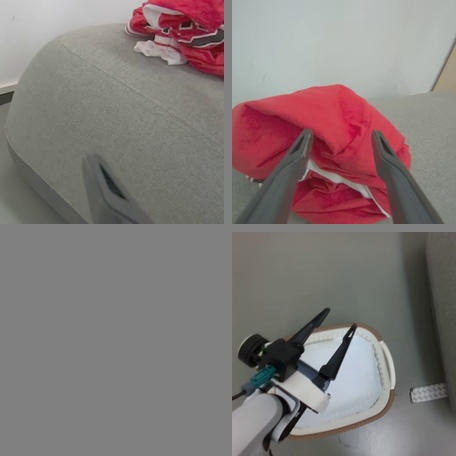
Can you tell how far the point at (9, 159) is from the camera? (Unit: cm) 65.9cm.
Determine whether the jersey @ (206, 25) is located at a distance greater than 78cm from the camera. No.
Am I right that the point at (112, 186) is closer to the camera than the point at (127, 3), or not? Yes.
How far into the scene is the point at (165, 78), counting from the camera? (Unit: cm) 45.2cm.
